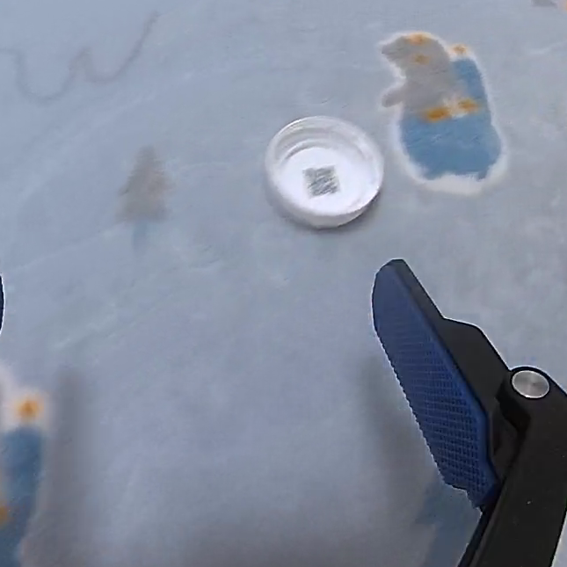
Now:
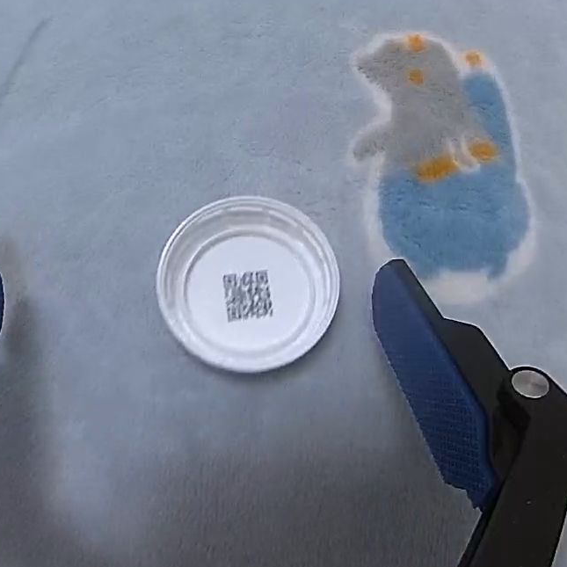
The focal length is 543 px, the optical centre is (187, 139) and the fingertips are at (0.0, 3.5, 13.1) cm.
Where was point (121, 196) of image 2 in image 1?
[231, 125]
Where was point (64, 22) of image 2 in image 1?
[171, 14]
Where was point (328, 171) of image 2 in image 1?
[366, 112]
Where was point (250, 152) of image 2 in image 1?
[315, 100]
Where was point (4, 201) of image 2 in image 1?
[142, 129]
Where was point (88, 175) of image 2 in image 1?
[203, 112]
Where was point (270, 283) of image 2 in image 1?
[336, 173]
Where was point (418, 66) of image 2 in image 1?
[422, 53]
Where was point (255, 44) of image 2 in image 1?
[310, 35]
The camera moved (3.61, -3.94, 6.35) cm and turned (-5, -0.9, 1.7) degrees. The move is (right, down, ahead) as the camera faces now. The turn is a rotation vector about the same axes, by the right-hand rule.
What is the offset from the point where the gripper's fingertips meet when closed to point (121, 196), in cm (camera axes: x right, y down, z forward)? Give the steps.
In image 1: (231, 125)
Lens distortion: small
With the camera's turn undone = (231, 125) rotated by (5, 0.9, -1.7) degrees = (239, 76)
Shift in y = 76 - 196 = -120 px
Pixels from centre = 76 - 139 = -63 px
Depth = (focal length * move down - pixels from centre * move ahead) / shift = (543 * (-3.94) - (-63) * 6.35) / (-120) = (-2139.42 - (-400.05)) / (-120) = -1739.37 / (-120) = 14.5 cm
Right of the camera = (x - centre x) * depth / focal length = (121 - 187) * 14.5 / 543 = -1.8 cm
Down from the camera = (y - centre y) * depth / focal length = (196 - 139) * 14.5 / 543 = 1.5 cm
From the fingertips = (right, down, depth) - fingertips = (-1.8, 1.5, 14.5) - (0.0, 3.5, 13.1) = (-1.8, -2.0, 1.4) cm
Is that point where the fingertips would close? no
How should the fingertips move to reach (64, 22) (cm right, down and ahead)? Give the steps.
In image 1: (171, 14)
Lens distortion: small
With the camera's turn undone = (171, 14) rotated by (5, 0.9, -1.7) degrees = (175, -37)
Shift in x = 175 - 64 = 111 px
Pixels from centre = 175 - 187 = -12 px
Depth = (focal length * move right - pixels from centre * move ahead) / shift = (543 * 3.61 - (-12) * 6.35) / 111 = (1960.23 - (-76.2)) / 111 = 2036.43 / 111 = 18.3 cm
Right of the camera: about -4.3 cm
Down from the camera: about -4.1 cm
From the fingertips = (right, down, depth) - fingertips = (-4.3, -4.1, 18.3) - (0.0, 3.5, 13.1) = (-4.3, -7.6, 5.2) cm
Is that point where the fingertips would close? no
